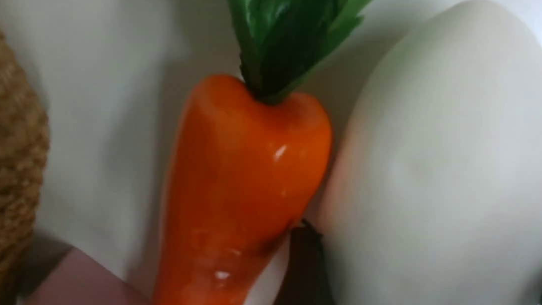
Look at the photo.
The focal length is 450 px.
Quick one: depth of the spot at (200, 24)?
About 13.0 cm.
If I'm looking through this camera, how far away is the spot at (153, 7)?
About 12.9 cm.
Which is farther away in this picture, the spot at (532, 245) or the spot at (113, 6)?
The spot at (113, 6).
From where this photo was taken, how far away is the spot at (145, 79)?
About 13.5 cm.
Depth to the spot at (331, 231), please.
About 11.3 cm.
camera to the spot at (407, 219) distance pls
About 10.3 cm.
